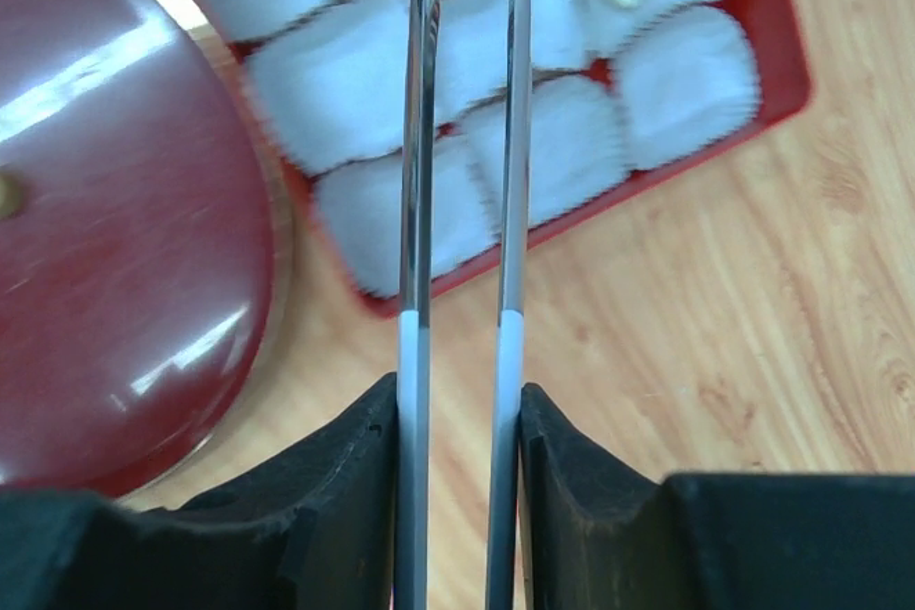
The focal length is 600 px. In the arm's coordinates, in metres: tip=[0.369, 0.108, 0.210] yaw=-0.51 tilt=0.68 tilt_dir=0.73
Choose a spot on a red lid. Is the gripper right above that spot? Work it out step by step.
Red lid: pixel (89, 302)
Going straight down, the gripper lands at: (392, 276)
Offset right in the image ≈ -0.153 m
Offset up in the image ≈ -0.008 m
Image right, in the arm's axes = (cos(yaw), sin(yaw)) = (cos(-0.51), sin(-0.51)) = (0.873, -0.488)
Image up, in the arm's axes = (-sin(yaw), cos(yaw)) = (0.488, 0.873)
Move = offset right * image right + offset up * image up = -0.153 * (0.873, -0.488) + (-0.008) * (0.488, 0.873) = (-0.137, 0.068) m
New position = tip + move = (0.369, 0.108) + (-0.137, 0.068) = (0.232, 0.176) m
Distance to move = sqrt((-0.137)^2 + 0.068^2) = 0.153 m
Lined up (within 0.02 m)? 0.153 >= 0.02, so no
